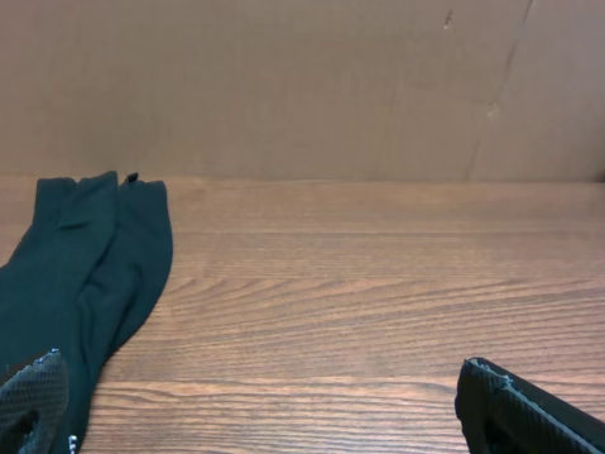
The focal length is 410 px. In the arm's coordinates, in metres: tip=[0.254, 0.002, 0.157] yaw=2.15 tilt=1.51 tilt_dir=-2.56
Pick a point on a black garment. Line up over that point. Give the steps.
Black garment: at (68, 297)
Spot straight below the gripper: below the image
Offset right in the image ≈ -0.156 m
Offset up in the image ≈ 0.199 m
Image right, in the arm's axes = (cos(yaw), sin(yaw)) = (cos(2.15), sin(2.15)) = (-0.547, 0.837)
Image up, in the arm's axes = (-sin(yaw), cos(yaw)) = (-0.837, -0.547)
Move = offset right × image right + offset up × image up = -0.156 × (-0.547, 0.837) + 0.199 × (-0.837, -0.547) = (-0.081, -0.239) m
New position = tip + move = (0.254, 0.002) + (-0.081, -0.239) = (0.173, -0.237) m
Distance to move = √((-0.081)² + (-0.239)²) = 0.252 m
Lined up before moving (within 0.02 m)? 0.252 ≥ 0.02, so no
